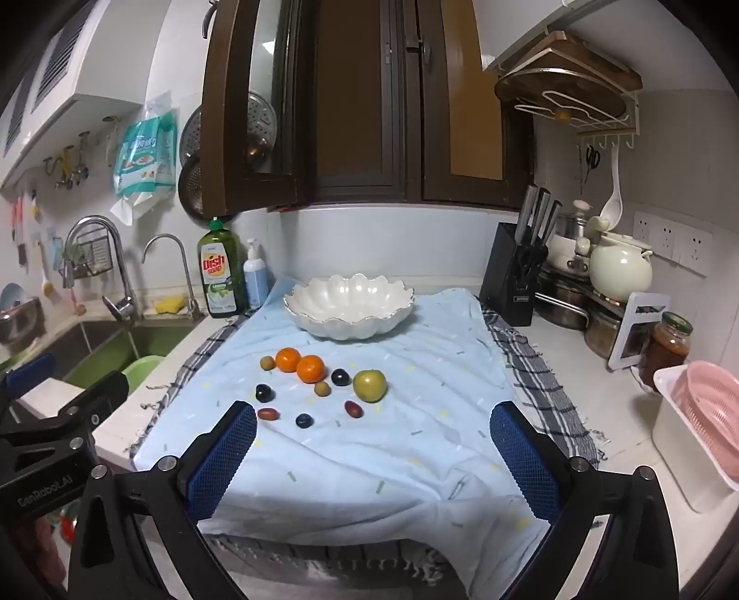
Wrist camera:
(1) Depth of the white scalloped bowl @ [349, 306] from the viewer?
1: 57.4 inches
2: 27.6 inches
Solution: 2
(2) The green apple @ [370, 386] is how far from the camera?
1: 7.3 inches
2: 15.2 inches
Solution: 2
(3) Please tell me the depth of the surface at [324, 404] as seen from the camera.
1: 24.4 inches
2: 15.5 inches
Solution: 2
